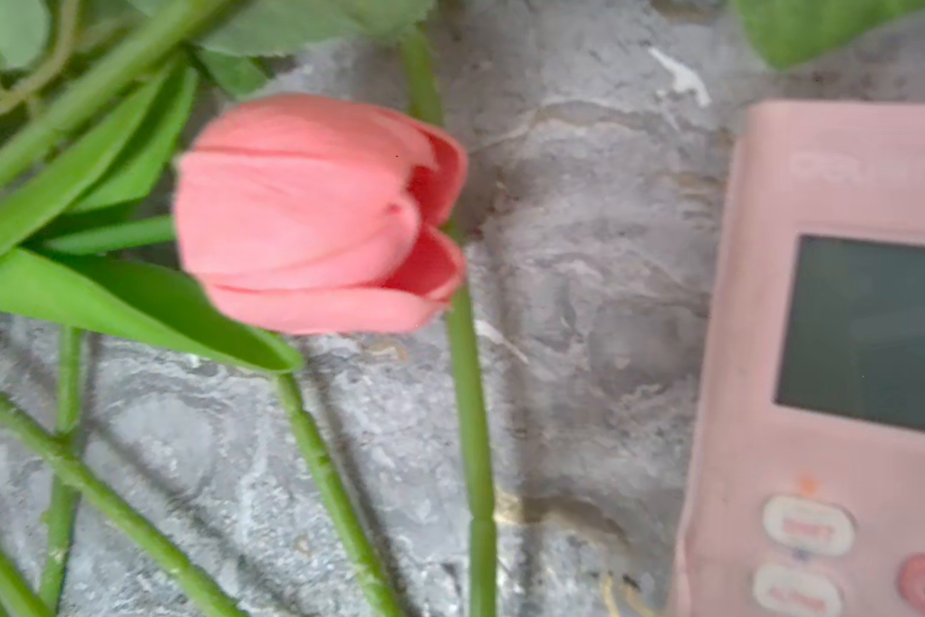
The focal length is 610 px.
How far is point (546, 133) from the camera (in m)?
0.113
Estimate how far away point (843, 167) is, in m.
0.086
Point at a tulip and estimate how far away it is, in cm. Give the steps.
Pixel: (321, 213)
Edge pixels: (172, 211), (447, 218)
Size in pixels = sqrt((447 - 172)^2 + (218 - 211)^2) = 275 px
Real size: about 4.3 cm
Distance from the camera = focal length * real size / size in pixels = 610 * 4.3 / 275 = 9.5 cm
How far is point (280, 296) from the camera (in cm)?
9.8
